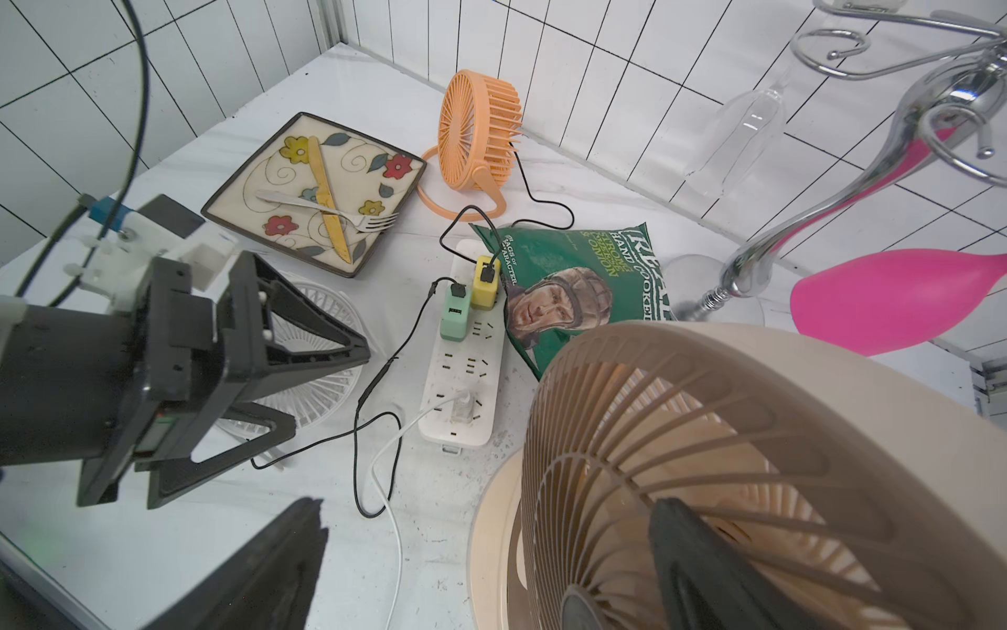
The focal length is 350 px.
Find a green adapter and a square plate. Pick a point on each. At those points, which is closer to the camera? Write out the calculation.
Green adapter: pixel (454, 318), depth ≈ 35.0 cm
Square plate: pixel (239, 198), depth ≈ 44.8 cm
Depths: 35.0 < 44.8
Closer: green adapter
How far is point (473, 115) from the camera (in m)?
0.408
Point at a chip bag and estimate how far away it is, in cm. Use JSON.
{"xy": [567, 284], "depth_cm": 36.7}
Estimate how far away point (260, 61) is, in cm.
57.0
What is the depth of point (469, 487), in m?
0.350
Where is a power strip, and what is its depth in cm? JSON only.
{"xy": [462, 371], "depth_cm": 37.1}
